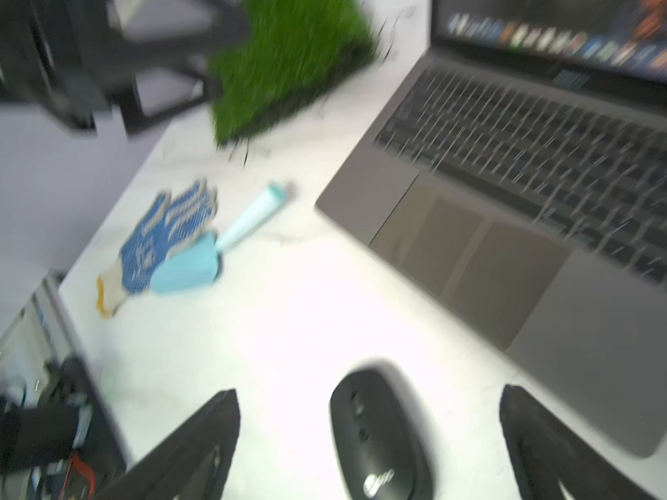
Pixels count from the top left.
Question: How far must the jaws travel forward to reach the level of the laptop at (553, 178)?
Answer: 0.162 metres.

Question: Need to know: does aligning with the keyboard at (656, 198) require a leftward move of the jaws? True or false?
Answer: False.

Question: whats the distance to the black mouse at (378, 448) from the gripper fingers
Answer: 0.131 metres.

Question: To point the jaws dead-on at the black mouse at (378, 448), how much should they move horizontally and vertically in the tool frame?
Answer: Right 0.007 metres; down 0.119 metres.

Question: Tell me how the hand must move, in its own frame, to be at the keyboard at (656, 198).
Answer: Right 0.200 metres; up 0.027 metres; forward 0.127 metres.

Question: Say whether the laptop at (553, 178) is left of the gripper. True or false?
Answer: False.

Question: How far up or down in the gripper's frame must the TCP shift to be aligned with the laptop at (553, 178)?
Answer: Up 0.032 metres.

